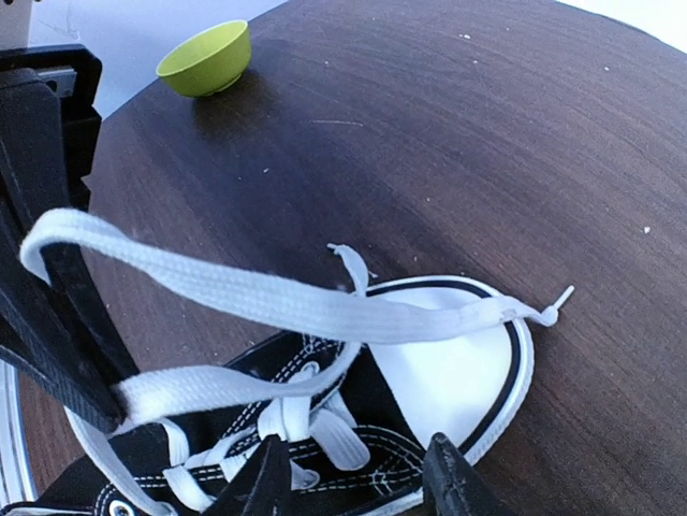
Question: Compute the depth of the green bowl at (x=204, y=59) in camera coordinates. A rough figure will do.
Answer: 12 inches.

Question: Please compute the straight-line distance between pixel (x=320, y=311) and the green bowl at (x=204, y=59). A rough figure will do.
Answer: 13 inches.

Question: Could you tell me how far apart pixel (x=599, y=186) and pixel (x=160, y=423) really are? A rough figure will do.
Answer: 10 inches.

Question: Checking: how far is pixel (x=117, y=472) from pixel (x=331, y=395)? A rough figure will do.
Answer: 3 inches.

